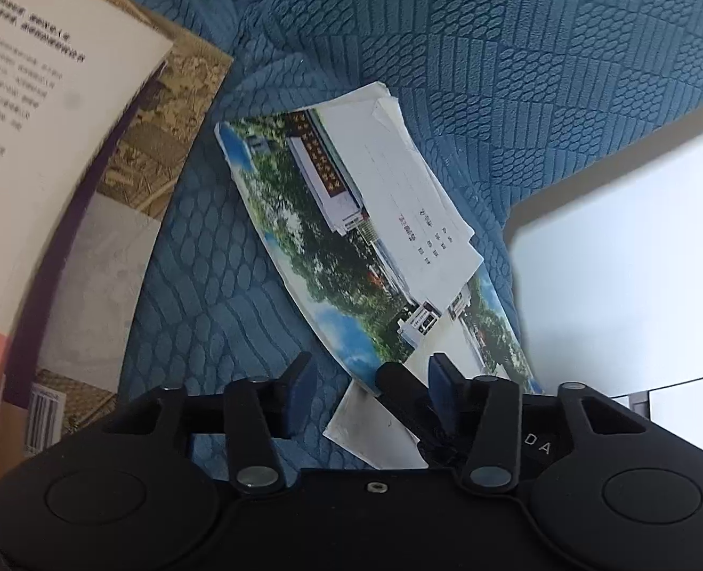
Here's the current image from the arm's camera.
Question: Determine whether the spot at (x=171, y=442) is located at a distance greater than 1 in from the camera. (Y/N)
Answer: Y.

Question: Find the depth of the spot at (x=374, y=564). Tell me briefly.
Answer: The camera is 1.7 in from the spot at (x=374, y=564).

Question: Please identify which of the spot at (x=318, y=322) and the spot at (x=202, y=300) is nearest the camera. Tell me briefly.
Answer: Should be the spot at (x=202, y=300).

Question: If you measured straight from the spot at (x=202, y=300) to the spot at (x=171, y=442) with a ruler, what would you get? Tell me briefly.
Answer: I'd say 4.7 in.

